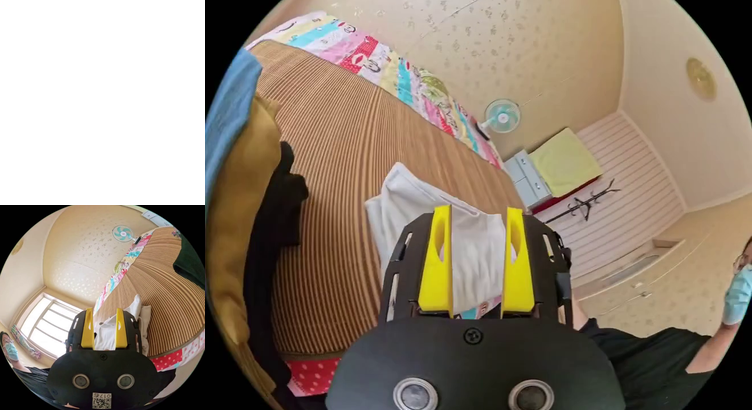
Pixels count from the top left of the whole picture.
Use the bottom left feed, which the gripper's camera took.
the spot at pixel (148, 294) depth value - 0.27 meters
the spot at pixel (96, 280) compared to the spot at pixel (139, 293), nearer - the spot at pixel (139, 293)
the spot at pixel (156, 296) depth - 0.22 meters
farther of the spot at pixel (92, 279) and the spot at pixel (70, 286) - the spot at pixel (70, 286)
depth at the spot at pixel (54, 277) - 1.71 meters
